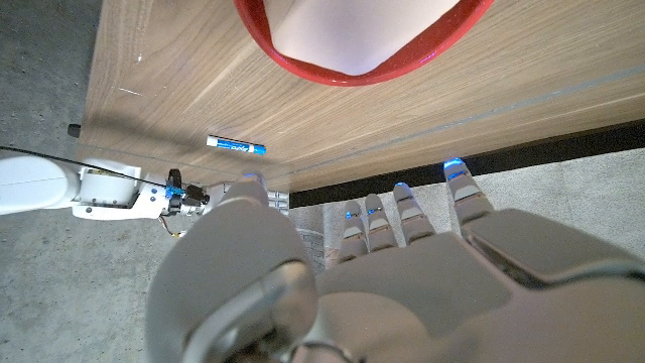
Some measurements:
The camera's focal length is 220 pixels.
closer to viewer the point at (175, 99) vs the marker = point at (175, 99)
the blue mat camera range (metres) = no blue mat in view
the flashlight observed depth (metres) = not found
